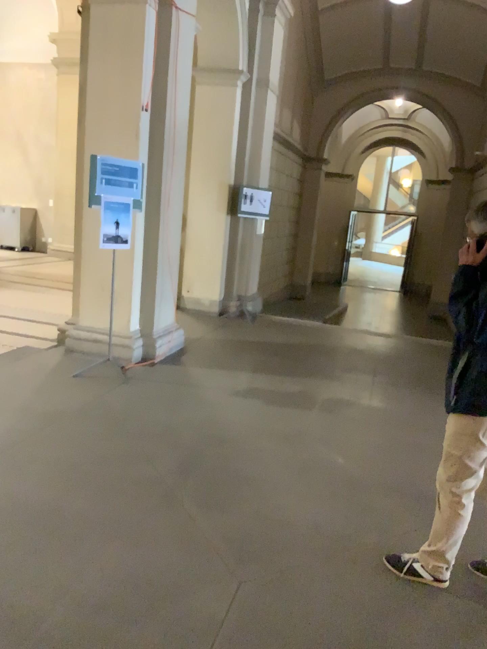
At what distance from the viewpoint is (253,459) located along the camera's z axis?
342 cm

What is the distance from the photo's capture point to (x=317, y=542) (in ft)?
8.57

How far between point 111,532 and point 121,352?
259cm

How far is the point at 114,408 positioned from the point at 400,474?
2043 mm

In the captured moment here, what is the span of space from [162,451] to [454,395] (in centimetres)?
188

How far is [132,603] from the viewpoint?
2109 millimetres

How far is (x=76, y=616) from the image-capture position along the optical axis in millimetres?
2021

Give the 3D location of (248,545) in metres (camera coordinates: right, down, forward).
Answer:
(0.02, 1.04, 2.54)

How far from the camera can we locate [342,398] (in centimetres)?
466

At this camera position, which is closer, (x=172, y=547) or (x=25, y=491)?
(x=172, y=547)

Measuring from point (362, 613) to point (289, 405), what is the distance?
2.29m

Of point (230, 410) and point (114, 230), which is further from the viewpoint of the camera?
point (114, 230)

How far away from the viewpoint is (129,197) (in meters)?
4.52

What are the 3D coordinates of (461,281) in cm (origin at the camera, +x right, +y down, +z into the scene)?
(85, -16, 213)

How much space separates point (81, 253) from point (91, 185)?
61cm

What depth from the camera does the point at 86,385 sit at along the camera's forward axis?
14.4ft

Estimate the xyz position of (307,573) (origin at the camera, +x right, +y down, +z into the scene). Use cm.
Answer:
(27, 109, 238)

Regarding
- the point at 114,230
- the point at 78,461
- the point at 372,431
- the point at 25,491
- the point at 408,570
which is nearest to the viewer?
the point at 408,570

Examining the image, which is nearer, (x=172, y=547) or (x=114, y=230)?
(x=172, y=547)

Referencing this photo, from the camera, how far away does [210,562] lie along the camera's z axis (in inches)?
94.1

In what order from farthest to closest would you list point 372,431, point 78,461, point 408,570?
point 372,431 > point 78,461 > point 408,570

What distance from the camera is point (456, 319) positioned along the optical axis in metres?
2.12

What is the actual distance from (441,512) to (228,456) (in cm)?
147
